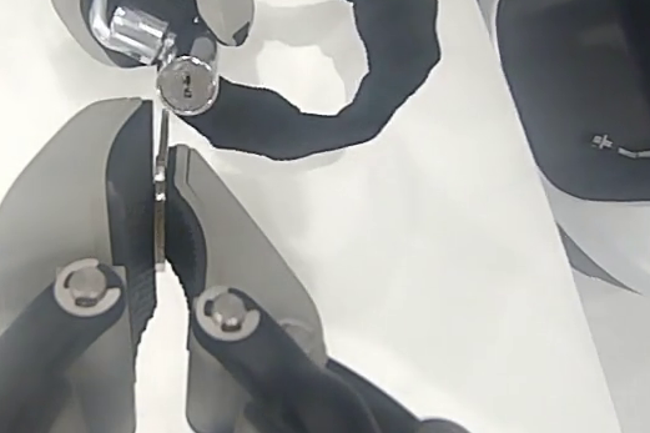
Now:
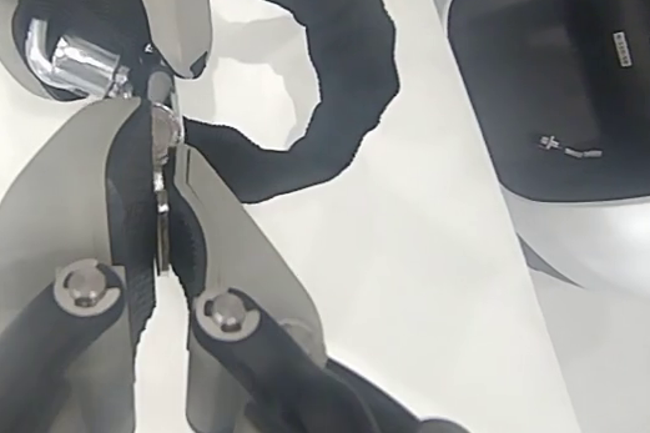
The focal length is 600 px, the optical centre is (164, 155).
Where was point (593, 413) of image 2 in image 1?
[646, 427]
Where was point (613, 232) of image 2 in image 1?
out of view
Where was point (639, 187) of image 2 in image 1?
out of view
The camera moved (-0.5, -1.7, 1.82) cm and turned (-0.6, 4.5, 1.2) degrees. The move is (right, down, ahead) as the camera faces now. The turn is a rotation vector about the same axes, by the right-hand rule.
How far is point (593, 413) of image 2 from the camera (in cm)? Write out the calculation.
Match in image 1: (646, 427)
Lens distortion: too large to triangulate
Depth ≈ 93.1 cm
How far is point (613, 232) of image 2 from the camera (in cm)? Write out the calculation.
Match in image 1: out of view, so can't triangulate
Depth ≈ 62.9 cm
